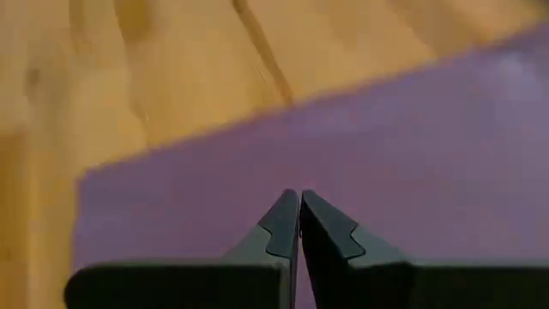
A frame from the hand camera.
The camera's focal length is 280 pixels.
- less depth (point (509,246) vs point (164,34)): point (509,246)
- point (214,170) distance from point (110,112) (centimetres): 9.4
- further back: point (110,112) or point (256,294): point (110,112)
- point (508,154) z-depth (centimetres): 12.7
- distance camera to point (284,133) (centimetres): 15.6
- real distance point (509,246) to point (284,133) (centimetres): 11.3
